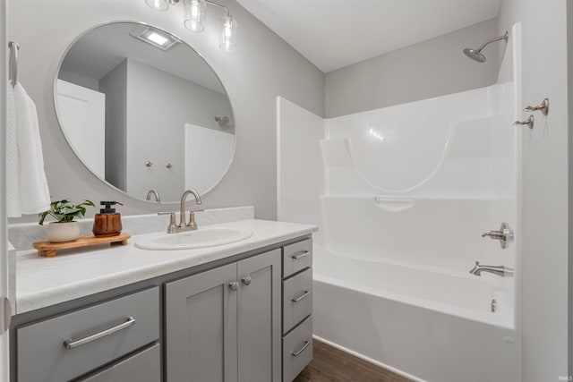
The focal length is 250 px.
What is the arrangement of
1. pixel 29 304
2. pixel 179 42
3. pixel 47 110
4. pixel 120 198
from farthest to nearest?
pixel 179 42 → pixel 120 198 → pixel 47 110 → pixel 29 304

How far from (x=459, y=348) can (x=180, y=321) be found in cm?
141

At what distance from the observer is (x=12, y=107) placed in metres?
0.63

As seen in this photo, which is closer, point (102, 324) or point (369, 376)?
point (102, 324)

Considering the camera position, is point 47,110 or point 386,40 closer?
point 47,110

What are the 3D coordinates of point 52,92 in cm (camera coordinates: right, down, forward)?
(-93, -39, 98)

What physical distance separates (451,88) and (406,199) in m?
1.05

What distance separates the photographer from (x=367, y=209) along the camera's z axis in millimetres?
2496

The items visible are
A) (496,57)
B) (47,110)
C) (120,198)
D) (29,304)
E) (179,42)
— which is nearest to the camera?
(29,304)

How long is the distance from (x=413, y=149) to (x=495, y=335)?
1578 millimetres

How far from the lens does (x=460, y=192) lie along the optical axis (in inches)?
82.7

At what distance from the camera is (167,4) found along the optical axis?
4.19 ft

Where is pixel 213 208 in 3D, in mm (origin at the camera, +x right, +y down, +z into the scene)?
(-471, 116, 1587)

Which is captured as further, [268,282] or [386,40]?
[386,40]

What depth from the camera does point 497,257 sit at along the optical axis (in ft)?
6.04

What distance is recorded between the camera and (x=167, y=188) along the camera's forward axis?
4.44ft

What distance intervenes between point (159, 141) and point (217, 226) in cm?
57

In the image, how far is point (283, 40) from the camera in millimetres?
2219

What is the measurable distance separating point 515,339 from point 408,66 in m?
2.24

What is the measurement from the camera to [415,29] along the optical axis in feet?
6.84

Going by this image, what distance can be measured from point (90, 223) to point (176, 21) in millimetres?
1176

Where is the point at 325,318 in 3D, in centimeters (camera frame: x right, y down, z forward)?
(28, 92, 176)

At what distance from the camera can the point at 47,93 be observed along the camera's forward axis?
0.97 meters
